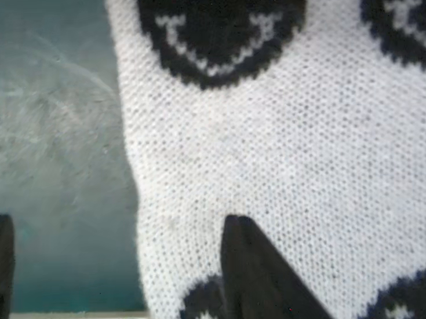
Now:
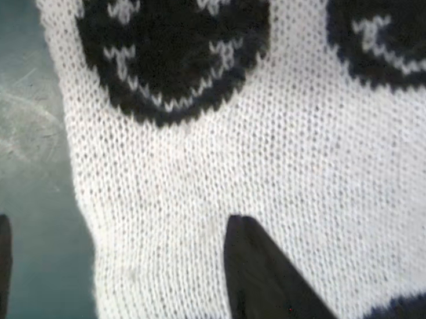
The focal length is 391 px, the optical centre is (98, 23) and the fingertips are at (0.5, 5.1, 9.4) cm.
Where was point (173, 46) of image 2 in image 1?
[218, 16]
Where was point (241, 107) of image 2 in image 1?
[278, 78]
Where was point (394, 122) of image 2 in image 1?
[424, 99]
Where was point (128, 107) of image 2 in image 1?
[176, 69]
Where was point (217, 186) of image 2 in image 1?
[253, 150]
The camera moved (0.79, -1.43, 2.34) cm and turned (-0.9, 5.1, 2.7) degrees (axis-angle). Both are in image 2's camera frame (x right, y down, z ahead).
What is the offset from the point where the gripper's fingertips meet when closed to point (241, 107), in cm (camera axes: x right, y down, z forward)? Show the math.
In image 1: (278, 78)
Lens distortion: small
Corrected for the turn = (278, 78) rotated by (0.9, -5.1, -2.7) degrees = (239, 62)
Disparity in y = 62 - 107 = -45 px
Pixels from centre = 62 - 23 = 39 px
Depth = (focal length · move down - pixels from centre · move ahead) / disparity = (391 · (-1.43) - 39 · 2.34) / (-45) = (-559.13 - 91.26) / (-45) = -650.39 / (-45) = 14.5 cm
Right of the camera ≈ 5.3 cm
Down from the camera ≈ 2.9 cm
Offset = (right, down, depth) - fingertips = (5.3, 2.9, 14.5) - (0.5, 5.1, 9.4) = (4.8, -2.2, 5.1) cm
Between the fingers? no
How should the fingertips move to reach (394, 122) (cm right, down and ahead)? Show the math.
In image 1: (424, 99)
Lens distortion: small
Corrected for the turn = (424, 99) rotated by (0.9, -5.1, -2.7) degrees = (371, 74)
Disparity in y = 74 - 122 = -48 px
Pixels from centre = 74 - 23 = 51 px
Depth = (focal length · move down - pixels from centre · move ahead) / disparity = (391 · (-1.43) - 51 · 2.34) / (-48) = (-559.13 - 119.34) / (-48) = -678.47 / (-48) = 14.1 cm
Right of the camera ≈ 10.7 cm
Down from the camera ≈ 3.3 cm
Offset = (right, down, depth) - fingertips = (10.7, 3.3, 14.1) - (0.5, 5.1, 9.4) = (10.2, -1.8, 4.7) cm
Between the fingers? no
